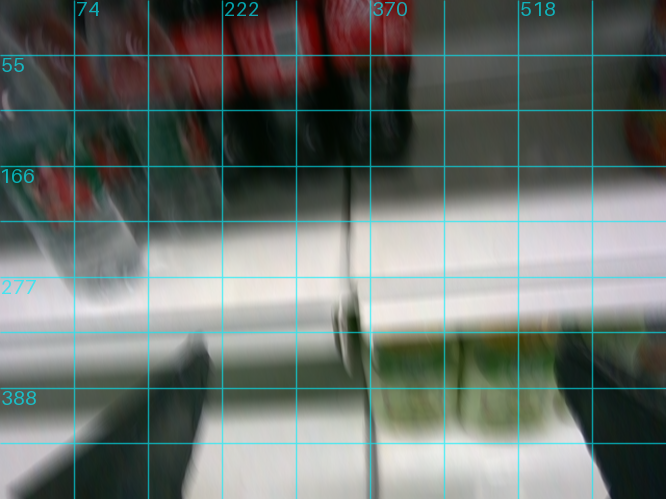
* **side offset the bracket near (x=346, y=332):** 0.7 cm to the left
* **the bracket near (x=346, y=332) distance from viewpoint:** 31.2 cm
